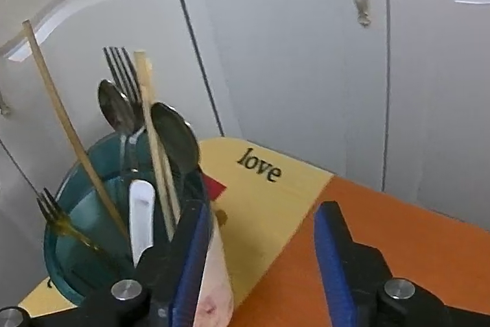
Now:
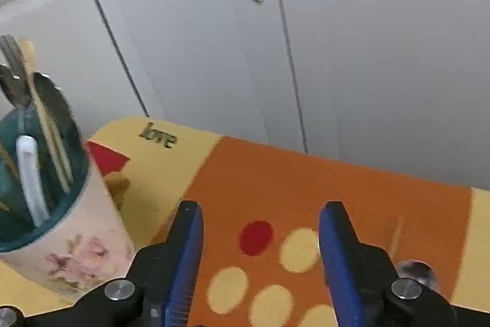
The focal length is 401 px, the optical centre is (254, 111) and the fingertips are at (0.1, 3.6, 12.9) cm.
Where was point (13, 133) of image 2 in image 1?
[109, 160]
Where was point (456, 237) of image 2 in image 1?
out of view
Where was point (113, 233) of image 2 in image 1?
[222, 288]
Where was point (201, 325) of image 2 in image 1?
out of view
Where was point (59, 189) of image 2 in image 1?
[164, 233]
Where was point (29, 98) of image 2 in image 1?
[139, 124]
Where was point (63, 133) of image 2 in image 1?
[178, 171]
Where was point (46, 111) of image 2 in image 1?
[159, 144]
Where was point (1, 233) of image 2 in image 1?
[89, 278]
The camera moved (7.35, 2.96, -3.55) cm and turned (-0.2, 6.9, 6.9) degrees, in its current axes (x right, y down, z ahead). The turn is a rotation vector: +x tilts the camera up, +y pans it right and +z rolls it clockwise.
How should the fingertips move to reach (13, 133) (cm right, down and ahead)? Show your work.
Same point in image 1: (109, 160)
Lens distortion: large, but it mostly cancels out here
Without the rotation = (109, 160) rotated by (0.2, -6.9, -6.9) degrees = (59, 182)
Disparity in y = 182 - 133 = 49 px
Pixels from centre = 182 - 111 = 71 px
Depth = (focal length · move down - pixels from centre · move ahead) / disparity = (401 · 2.96 - 71 · (-3.55)) / 49 = (1186.96 - (-252.05)) / 49 = 1439.01 / 49 = 29.4 cm
Right of the camera ≈ -20.4 cm
Down from the camera ≈ 1.8 cm
From the fingertips = (right, down, depth) - fingertips = (-20.4, 1.8, 29.4) - (0.1, 3.6, 12.9) = (-20.5, -1.8, 16.5) cm
Between the fingers? no
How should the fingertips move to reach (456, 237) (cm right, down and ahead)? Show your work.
Same point in image 1: out of view, so can't triangulate
Estimated depth ≈ 28.4 cm
Right of the camera ≈ 16.4 cm
Down from the camera ≈ 10.2 cm
From the fingertips = (right, down, depth) - fingertips = (16.4, 10.2, 28.4) - (0.1, 3.6, 12.9) = (16.3, 6.6, 15.5) cm
Between the fingers? no
